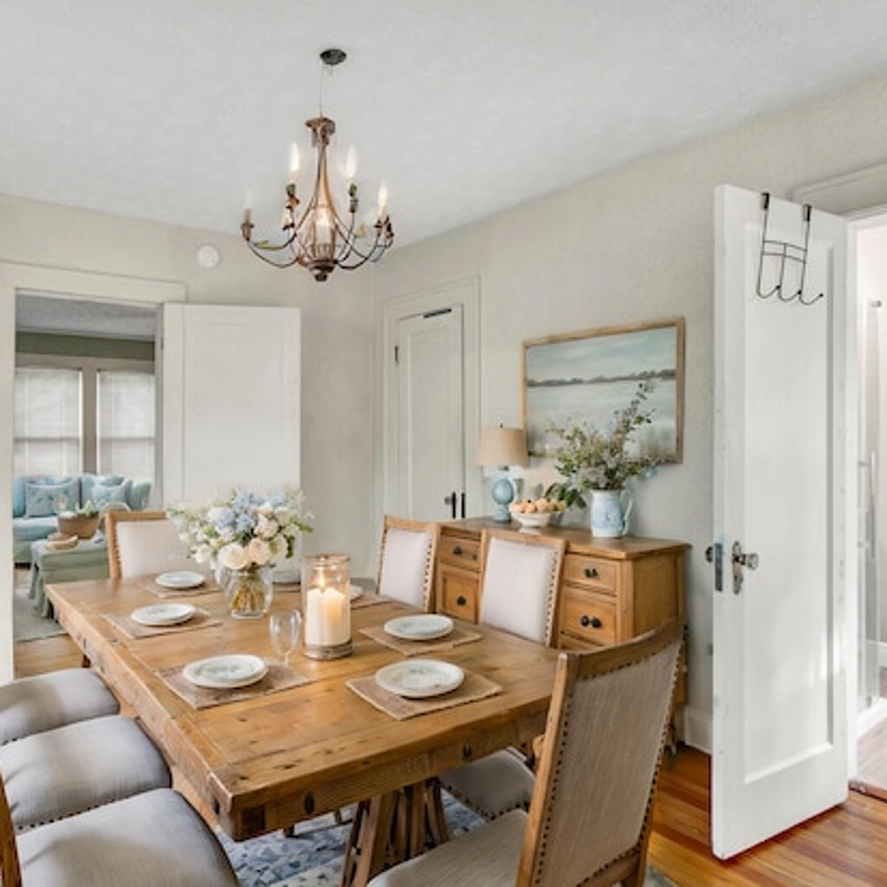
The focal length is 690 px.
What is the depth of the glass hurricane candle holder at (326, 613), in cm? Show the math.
Edges: (327, 554), (326, 659)
Physical size ~ 27.6 cm
Apparent size = sqrt((327 - 326)**2 + (659 - 554)**2) = 105 px
Distance from the camera = focal length * physical size / apparent size = 690 * 27.6 / 105 = 181.4 cm
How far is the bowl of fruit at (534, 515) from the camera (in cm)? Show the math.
Edges: (510, 514), (565, 509)
Physical size ~ 26.6 cm
Apparent size = sqrt((565 - 510)**2 + (514 - 509)**2) = 55 px
Distance from the camera = focal length * physical size / apparent size = 690 * 26.6 / 55 = 333.7 cm
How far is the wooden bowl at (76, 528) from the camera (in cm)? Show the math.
Edges: (57, 525), (99, 525)
Physical size ~ 35.2 cm
Apparent size = 99 - 57 = 42 px
Distance from the camera = focal length * physical size / apparent size = 690 * 35.2 / 42 = 578.3 cm
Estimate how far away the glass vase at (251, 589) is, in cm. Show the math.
Edges: (247, 569), (247, 618)
Physical size ~ 15.9 cm
Apparent size = 618 - 569 = 49 px
Distance from the camera = focal length * physical size / apparent size = 690 * 15.9 / 49 = 223.9 cm
